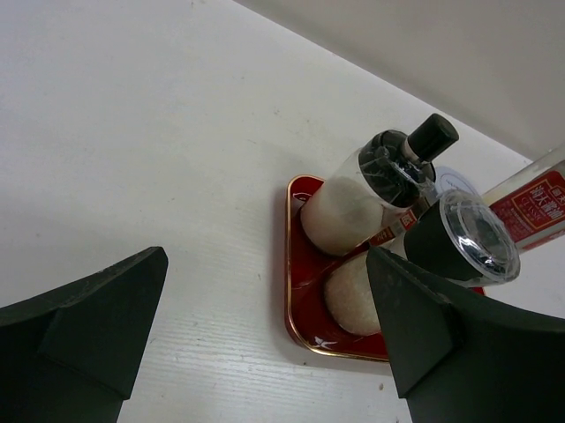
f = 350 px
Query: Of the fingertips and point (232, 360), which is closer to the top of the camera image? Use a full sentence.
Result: The fingertips are nearer the top of the camera image than point (232, 360).
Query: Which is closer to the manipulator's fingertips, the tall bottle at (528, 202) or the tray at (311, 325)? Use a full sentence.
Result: Given the tall bottle at (528, 202) and the tray, the closer one to the gripper is the tray.
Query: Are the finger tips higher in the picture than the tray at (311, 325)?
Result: Yes.
